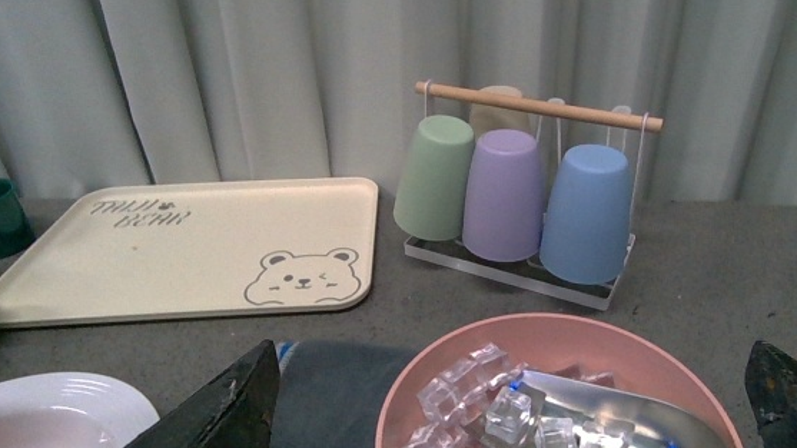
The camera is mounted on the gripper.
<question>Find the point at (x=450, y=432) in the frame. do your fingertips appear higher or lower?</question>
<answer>higher</answer>
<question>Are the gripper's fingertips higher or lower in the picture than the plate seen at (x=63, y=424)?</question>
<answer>higher</answer>
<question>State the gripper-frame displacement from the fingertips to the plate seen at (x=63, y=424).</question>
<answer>left: 29.6 centimeters, down: 26.4 centimeters, forward: 21.0 centimeters</answer>
